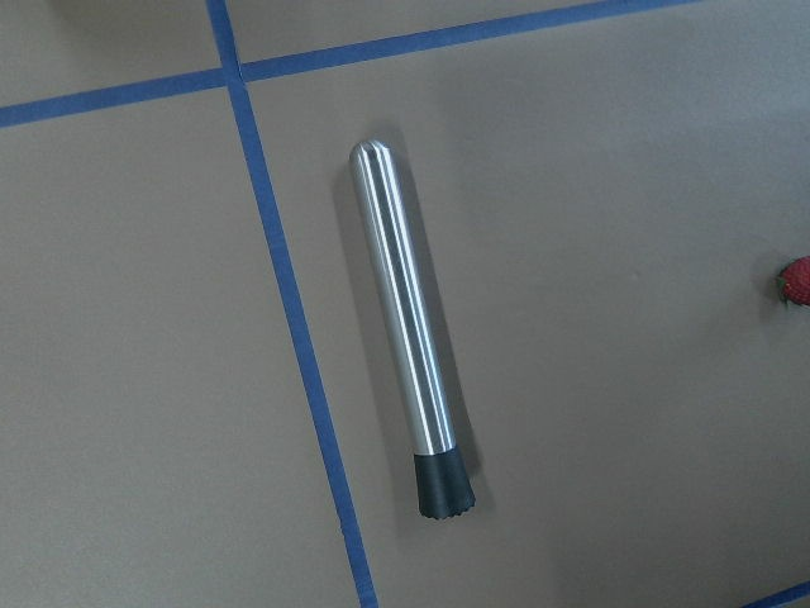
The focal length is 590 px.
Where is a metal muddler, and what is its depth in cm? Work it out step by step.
Pixel: (443, 484)
Edge pixels: (374, 140), (449, 515)
Size in the image = sqrt((449 - 374)**2 + (515 - 140)**2) = 382 px
True size ~ 20.6 cm
Distance = focal length * true size / size in the image = 590 * 20.6 / 382 = 31.8 cm
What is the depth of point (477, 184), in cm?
34.1
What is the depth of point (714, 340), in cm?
37.3
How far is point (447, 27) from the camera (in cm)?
33.3
